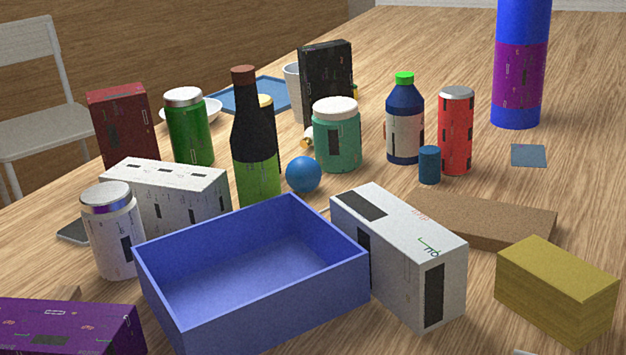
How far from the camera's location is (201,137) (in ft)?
3.228

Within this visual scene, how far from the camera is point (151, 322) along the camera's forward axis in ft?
2.194

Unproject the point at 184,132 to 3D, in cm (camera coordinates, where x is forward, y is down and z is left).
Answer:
(96.9, -7.5, 21.3)

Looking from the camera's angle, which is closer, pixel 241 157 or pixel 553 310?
pixel 553 310

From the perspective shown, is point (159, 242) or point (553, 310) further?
point (159, 242)

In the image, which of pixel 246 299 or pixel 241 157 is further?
pixel 241 157

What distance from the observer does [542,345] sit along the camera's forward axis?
0.592 metres

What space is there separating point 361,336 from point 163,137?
0.680 m

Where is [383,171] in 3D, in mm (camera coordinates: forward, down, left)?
(952, -9, -114)

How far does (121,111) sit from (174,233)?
294 millimetres

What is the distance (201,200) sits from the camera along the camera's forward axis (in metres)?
0.745

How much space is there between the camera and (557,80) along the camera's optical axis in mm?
1263

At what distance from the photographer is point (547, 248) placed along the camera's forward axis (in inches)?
24.70

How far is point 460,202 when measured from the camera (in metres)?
0.809

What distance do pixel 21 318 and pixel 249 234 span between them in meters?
0.282

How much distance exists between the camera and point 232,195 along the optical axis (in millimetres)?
922

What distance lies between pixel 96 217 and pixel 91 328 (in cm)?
16.5
